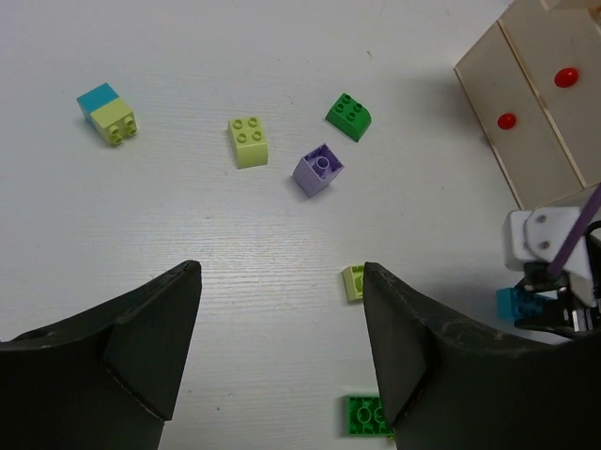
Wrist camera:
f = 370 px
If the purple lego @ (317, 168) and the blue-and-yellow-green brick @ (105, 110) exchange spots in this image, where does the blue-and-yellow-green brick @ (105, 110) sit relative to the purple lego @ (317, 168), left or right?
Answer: right
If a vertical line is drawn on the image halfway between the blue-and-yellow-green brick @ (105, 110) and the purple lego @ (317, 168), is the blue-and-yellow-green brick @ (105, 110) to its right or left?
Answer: left
